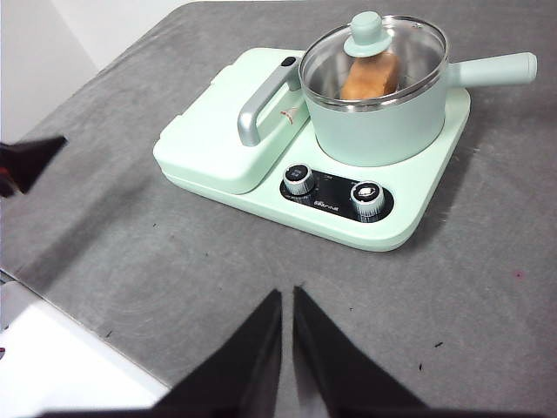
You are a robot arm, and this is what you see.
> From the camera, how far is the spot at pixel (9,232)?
638 millimeters.
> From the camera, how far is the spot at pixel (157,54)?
907 millimeters.
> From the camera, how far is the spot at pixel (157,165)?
645 millimeters.
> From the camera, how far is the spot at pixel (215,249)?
500 millimeters.
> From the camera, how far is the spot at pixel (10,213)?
670 millimeters.
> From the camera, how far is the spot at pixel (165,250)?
523 millimeters.
